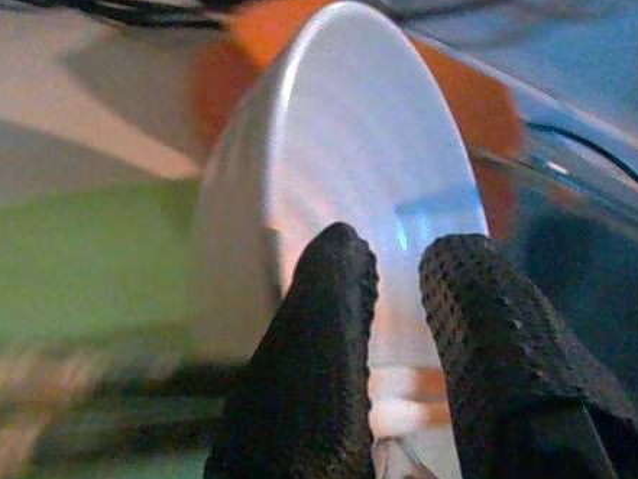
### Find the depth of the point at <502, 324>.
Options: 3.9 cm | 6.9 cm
6.9 cm

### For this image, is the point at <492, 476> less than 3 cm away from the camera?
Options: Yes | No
No

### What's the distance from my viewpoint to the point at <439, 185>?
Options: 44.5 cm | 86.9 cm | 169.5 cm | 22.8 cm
22.8 cm

